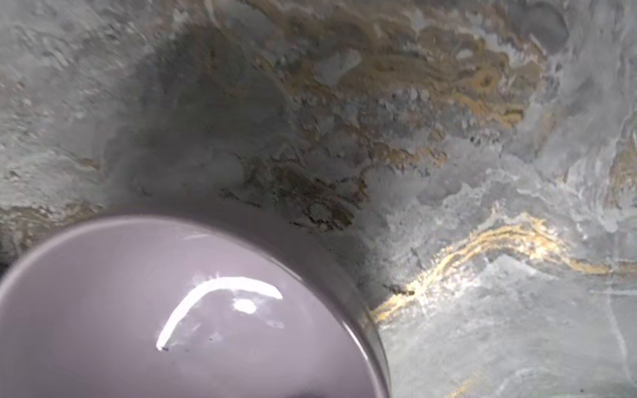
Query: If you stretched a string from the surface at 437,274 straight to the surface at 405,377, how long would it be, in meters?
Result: 0.043 m.
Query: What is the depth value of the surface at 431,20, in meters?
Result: 0.157 m.
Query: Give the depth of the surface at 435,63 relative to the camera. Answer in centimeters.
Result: 15.9 cm.
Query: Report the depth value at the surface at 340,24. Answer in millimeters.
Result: 162 mm.
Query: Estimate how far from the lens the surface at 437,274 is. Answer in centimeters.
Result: 17.5 cm.
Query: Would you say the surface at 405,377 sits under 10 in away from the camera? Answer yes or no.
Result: Yes.
